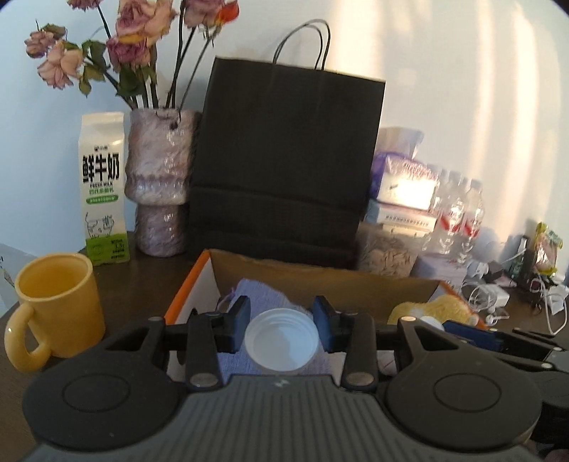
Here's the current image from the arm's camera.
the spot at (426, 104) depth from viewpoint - 42 cm
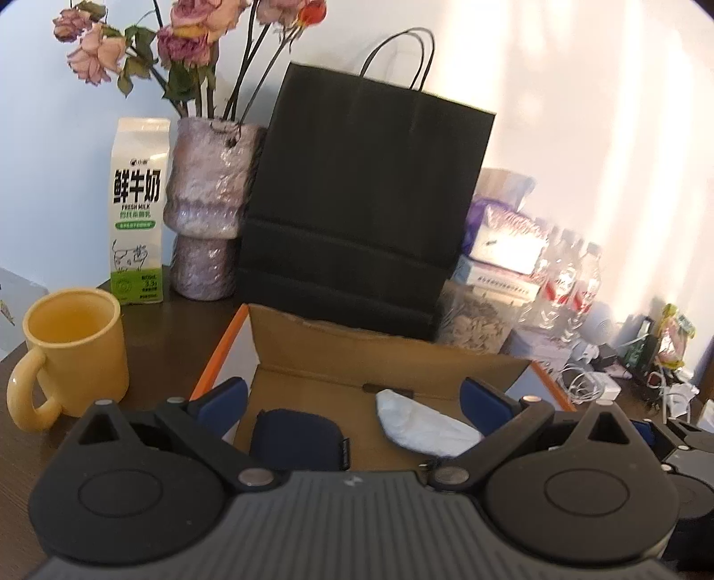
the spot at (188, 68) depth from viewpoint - 28 cm
